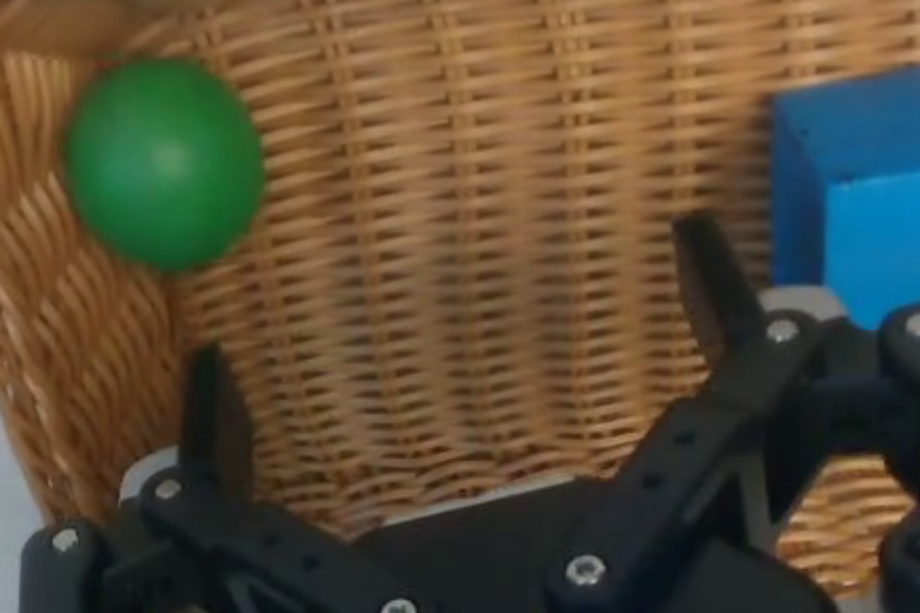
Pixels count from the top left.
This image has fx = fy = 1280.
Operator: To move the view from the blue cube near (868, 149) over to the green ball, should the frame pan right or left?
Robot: Left.
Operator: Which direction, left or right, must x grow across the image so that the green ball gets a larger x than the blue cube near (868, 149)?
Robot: Left.
